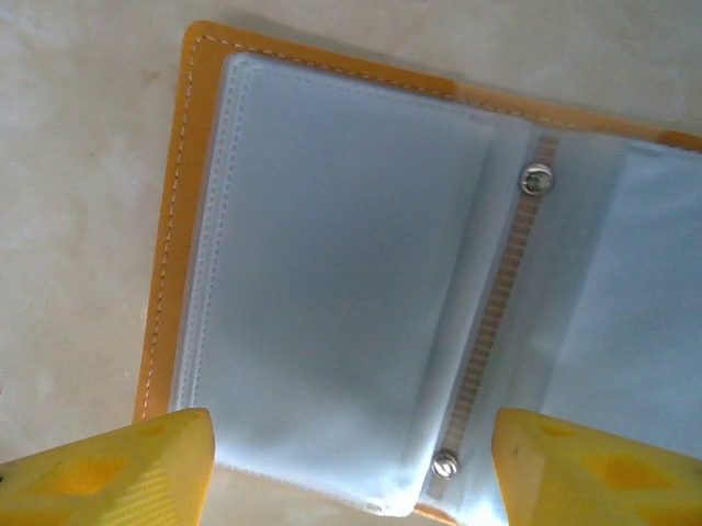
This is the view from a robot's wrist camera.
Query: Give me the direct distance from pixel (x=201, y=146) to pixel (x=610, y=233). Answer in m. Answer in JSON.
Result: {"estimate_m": 0.090}
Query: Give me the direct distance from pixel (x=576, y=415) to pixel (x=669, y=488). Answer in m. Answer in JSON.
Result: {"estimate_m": 0.035}
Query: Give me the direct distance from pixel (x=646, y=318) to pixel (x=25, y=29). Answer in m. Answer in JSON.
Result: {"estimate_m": 0.156}
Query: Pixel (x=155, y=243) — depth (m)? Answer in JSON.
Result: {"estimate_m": 0.109}
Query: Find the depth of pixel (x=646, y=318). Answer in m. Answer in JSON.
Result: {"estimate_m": 0.089}
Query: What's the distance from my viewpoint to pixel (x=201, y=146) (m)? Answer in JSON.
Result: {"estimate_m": 0.096}
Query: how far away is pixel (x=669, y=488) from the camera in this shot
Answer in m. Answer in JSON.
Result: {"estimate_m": 0.061}
